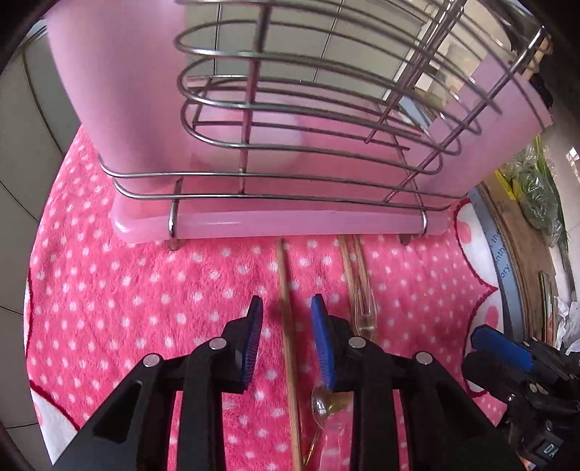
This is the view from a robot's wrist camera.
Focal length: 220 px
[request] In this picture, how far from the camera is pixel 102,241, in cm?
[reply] 12.3 cm.
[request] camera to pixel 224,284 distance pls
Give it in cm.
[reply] 13.6 cm.
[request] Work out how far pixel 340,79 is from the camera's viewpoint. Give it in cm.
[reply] 73.3 cm.
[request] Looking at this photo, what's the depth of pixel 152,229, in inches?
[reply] 4.2 in.
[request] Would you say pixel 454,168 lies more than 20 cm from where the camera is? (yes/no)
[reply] No.
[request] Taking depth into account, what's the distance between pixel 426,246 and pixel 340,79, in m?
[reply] 0.891 m.
